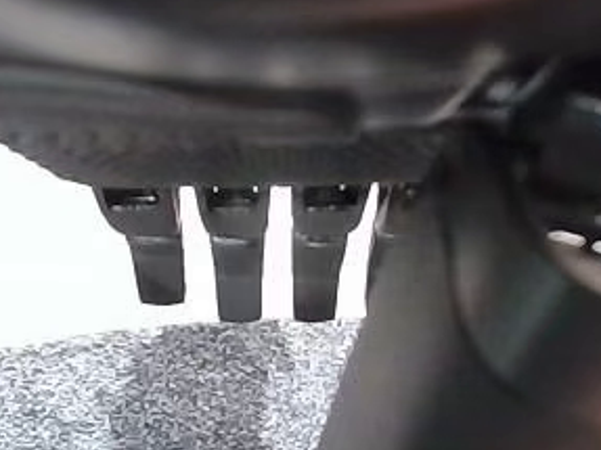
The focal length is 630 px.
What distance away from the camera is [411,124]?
69mm

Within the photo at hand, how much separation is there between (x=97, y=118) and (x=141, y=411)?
42.1 centimetres

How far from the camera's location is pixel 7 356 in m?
0.446

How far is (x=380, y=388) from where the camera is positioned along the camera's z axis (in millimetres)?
69

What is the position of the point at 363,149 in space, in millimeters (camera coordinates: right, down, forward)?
(7, -8, 74)

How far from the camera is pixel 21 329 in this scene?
455mm

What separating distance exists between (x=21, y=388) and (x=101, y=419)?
0.060m

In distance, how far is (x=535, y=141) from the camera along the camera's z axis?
6.5 cm

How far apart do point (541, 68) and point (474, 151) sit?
0.40 inches

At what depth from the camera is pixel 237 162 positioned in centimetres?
8.0

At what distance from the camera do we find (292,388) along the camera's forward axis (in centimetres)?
47.8

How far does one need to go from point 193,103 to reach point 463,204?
0.092ft

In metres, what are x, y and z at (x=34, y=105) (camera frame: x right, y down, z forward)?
(-0.026, -0.011, 0.065)

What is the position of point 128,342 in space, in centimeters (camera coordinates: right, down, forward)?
(-12.8, 8.8, 46.6)

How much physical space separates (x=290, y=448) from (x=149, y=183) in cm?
41.0

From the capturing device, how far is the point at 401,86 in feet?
0.203

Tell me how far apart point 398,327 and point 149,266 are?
10.2 cm

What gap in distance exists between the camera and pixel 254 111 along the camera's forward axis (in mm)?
65
